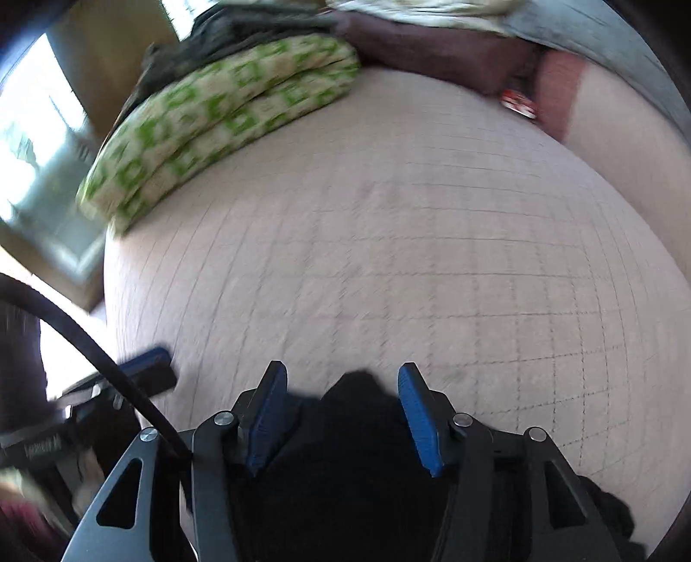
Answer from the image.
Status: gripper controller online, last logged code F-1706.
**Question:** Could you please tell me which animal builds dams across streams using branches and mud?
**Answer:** The beaver.

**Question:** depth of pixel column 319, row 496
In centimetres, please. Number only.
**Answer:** 13.1

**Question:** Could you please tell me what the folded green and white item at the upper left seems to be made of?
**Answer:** It seems to be made of soft fabric.

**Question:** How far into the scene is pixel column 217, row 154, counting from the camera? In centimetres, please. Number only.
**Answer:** 30.9

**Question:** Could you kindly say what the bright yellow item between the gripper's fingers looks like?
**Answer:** It's actually black, not yellow, and looks soft.

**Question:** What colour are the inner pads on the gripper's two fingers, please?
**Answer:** The inner pads are blue.

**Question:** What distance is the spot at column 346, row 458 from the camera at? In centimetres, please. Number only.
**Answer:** 14.3

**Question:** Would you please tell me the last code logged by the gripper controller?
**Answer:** The last logged code is F-1706.

